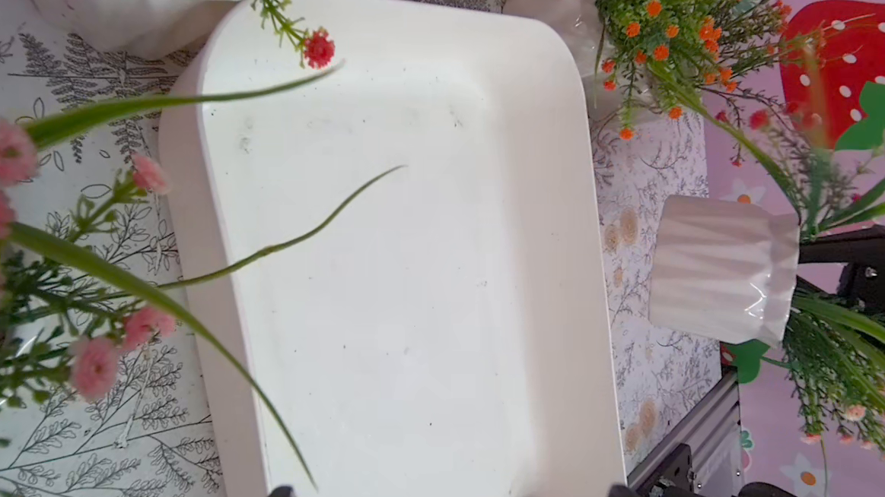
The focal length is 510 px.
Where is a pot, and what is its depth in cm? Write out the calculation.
Pixel: (727, 256)
Endpoints: (714, 338), (735, 201)
Size in the image = sqrt((735 - 714)**2 + (338 - 201)**2) = 139 px
True size ~ 8.7 cm
Distance from the camera = focal length * true size / size in the image = 510 * 8.7 / 139 = 31.9 cm
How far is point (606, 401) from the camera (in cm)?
35.9
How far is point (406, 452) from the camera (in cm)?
31.6
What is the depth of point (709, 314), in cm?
33.5
